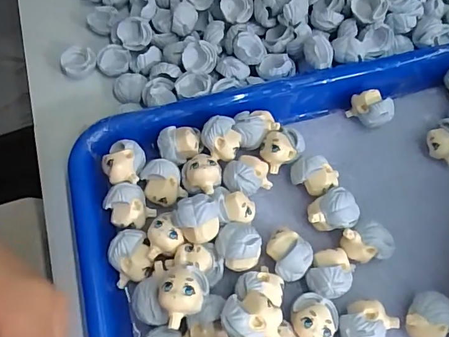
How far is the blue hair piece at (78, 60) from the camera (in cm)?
30.9
